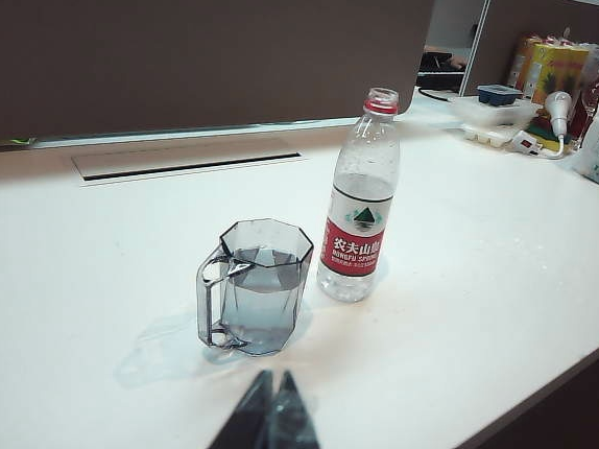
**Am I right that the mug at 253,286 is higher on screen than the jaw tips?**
yes

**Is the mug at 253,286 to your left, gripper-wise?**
yes

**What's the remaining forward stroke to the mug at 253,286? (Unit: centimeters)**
24.4 cm

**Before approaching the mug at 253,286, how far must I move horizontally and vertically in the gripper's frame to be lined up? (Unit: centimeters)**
5.0 cm left / 17.5 cm down

